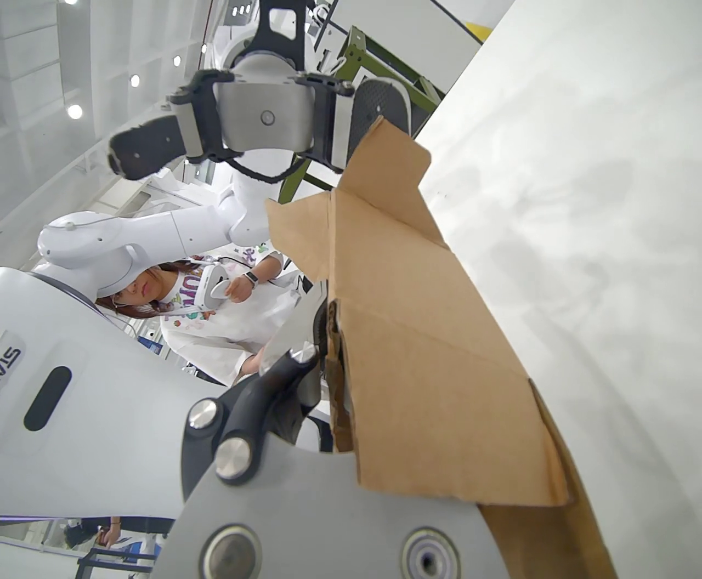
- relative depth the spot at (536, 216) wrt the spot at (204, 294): -22 inches
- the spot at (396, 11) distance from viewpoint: 43 inches
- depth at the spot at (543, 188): 10 inches
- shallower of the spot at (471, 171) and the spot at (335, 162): the spot at (335, 162)
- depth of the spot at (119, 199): 170 inches
